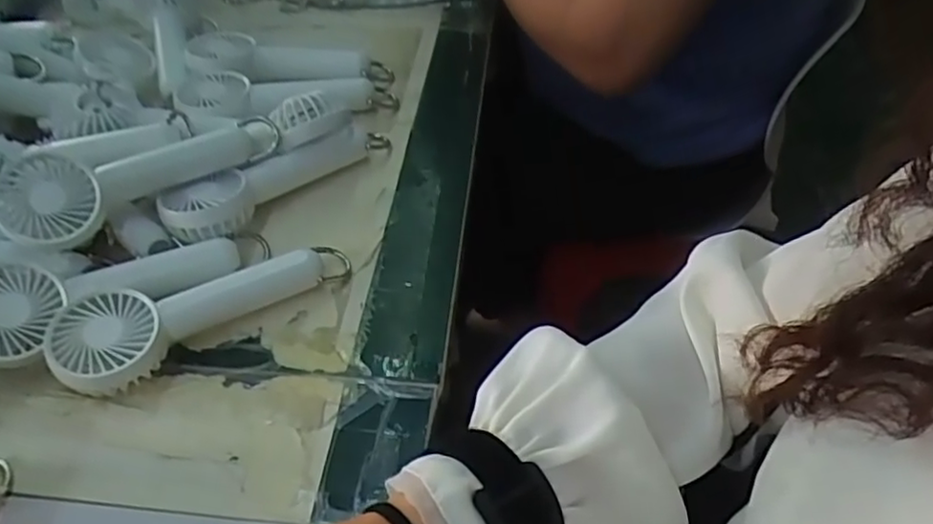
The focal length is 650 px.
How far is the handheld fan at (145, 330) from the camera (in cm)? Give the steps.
Edge pixels: (62, 383), (331, 248)
Real size ≈ 17.4 cm
Size in pixels = √((331 − 62)² + (383 − 248)²) = 301 px
Distance = focal length × real size / size in pixels = 650 × 17.4 / 301 = 37.6 cm
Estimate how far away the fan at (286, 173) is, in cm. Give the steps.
Edge pixels: (163, 224), (389, 143)
Real size ≈ 16.3 cm
Size in pixels = √((389 − 163)² + (224 − 143)²) = 240 px
Distance = focal length × real size / size in pixels = 650 × 16.3 / 240 = 44.1 cm
